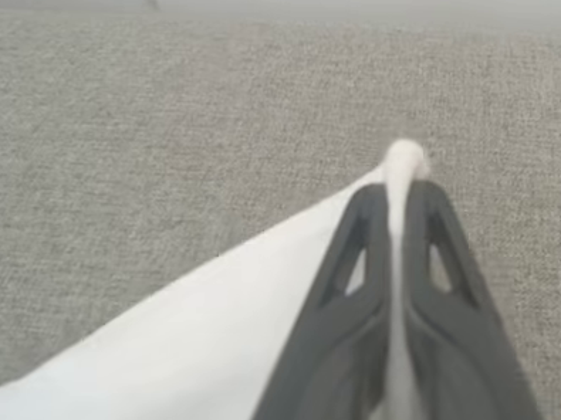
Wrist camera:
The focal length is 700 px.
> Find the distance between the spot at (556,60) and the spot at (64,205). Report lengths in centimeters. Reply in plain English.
The distance is about 13.9 centimetres.
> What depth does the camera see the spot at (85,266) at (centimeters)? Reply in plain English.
The depth is 17.0 centimetres.
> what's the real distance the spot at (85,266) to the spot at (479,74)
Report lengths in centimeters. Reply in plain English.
Just about 11.5 centimetres.
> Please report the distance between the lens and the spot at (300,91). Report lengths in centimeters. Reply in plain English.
Roughly 20.1 centimetres.
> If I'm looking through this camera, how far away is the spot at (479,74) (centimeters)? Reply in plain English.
That's 19.4 centimetres.
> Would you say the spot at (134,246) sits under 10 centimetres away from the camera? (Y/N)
N
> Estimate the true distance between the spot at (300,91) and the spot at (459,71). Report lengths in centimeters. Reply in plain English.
Around 4.6 centimetres.
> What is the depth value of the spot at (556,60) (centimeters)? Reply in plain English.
Its depth is about 19.4 centimetres.
